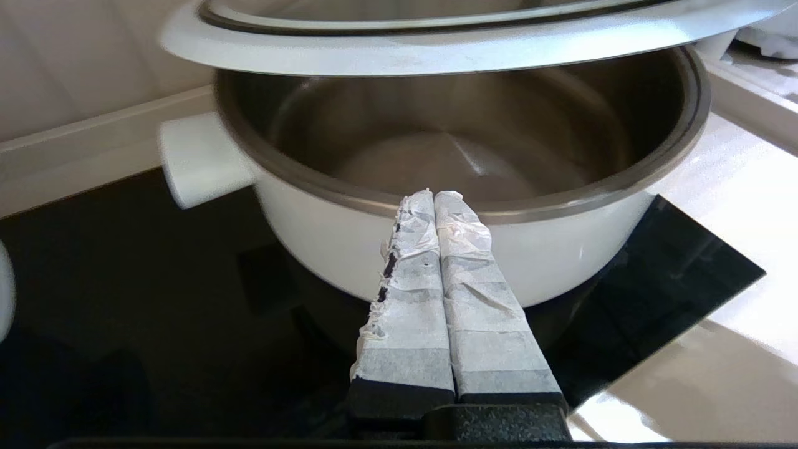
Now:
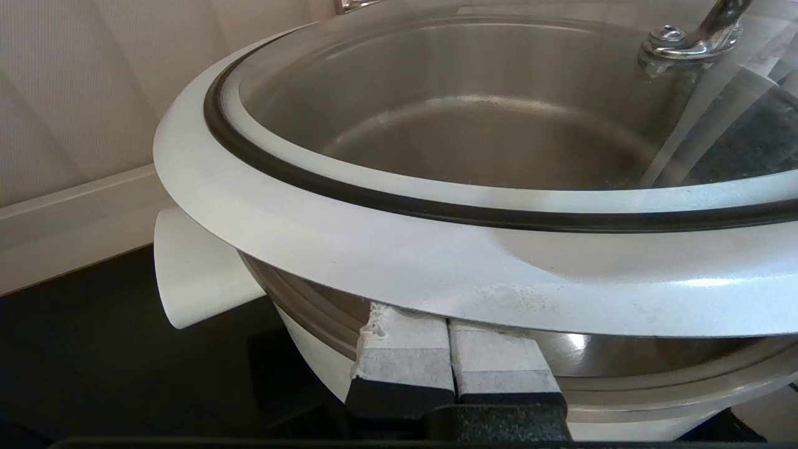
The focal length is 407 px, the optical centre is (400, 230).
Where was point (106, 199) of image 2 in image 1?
[102, 135]
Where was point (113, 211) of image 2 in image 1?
[108, 146]
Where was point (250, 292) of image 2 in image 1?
[239, 179]
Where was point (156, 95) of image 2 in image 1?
[144, 37]
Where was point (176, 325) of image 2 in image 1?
[182, 202]
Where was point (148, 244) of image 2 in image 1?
[144, 172]
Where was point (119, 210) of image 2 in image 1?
[114, 145]
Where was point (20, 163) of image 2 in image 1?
[22, 98]
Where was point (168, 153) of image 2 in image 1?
[179, 39]
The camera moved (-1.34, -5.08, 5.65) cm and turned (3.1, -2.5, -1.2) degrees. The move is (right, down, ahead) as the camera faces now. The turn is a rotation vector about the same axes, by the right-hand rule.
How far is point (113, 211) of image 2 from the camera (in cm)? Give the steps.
Same point in image 1: (108, 146)
Lens distortion: small
Without the rotation = (108, 146) rotated by (-3.1, 2.5, 1.2) degrees = (138, 165)
Disparity in y = 165 - 211 = -46 px
Pixels from centre = 165 - 230 = -65 px
Depth = (focal length * move down - pixels from centre * move ahead) / disparity = (407 * (-5.08) - (-65) * 5.65) / (-46) = (-2067.56 - (-367.25)) / (-46) = -1700.31 / (-46) = 37.0 cm
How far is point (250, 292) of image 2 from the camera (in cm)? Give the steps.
Same point in image 1: (239, 179)
Lens distortion: small
Without the rotation = (239, 179) rotated by (-3.1, 2.5, 1.2) degrees = (261, 199)
Disparity in y = 199 - 292 = -93 px
Pixels from centre = 199 - 230 = -31 px
Depth = (focal length * move down - pixels from centre * move ahead) / disparity = (407 * (-5.08) - (-31) * 5.65) / (-93) = (-2067.56 - (-175.15)) / (-93) = -1892.41 / (-93) = 20.3 cm
